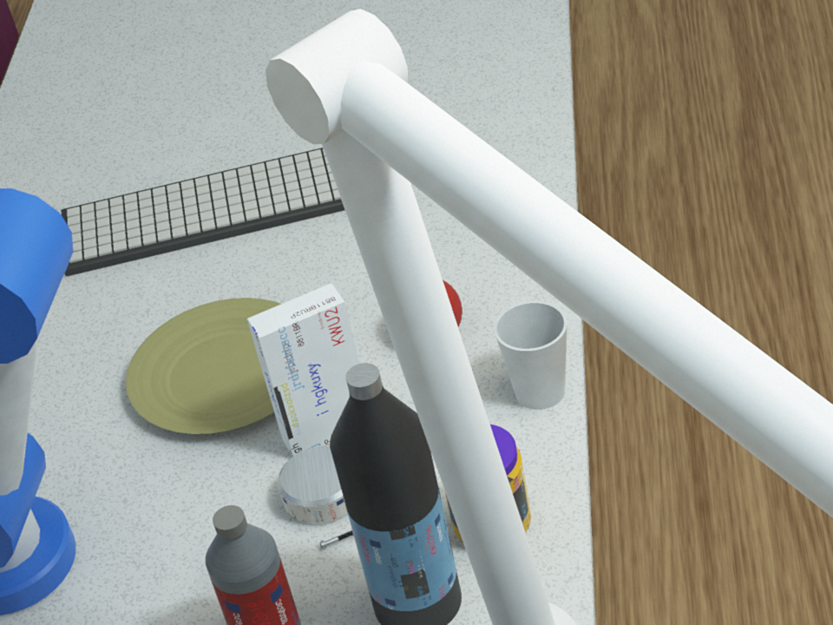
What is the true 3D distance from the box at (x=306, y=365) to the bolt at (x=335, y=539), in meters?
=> 0.18 m.
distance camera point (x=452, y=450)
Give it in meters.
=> 1.35 m.
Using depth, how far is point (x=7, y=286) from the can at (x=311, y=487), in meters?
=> 0.45 m.
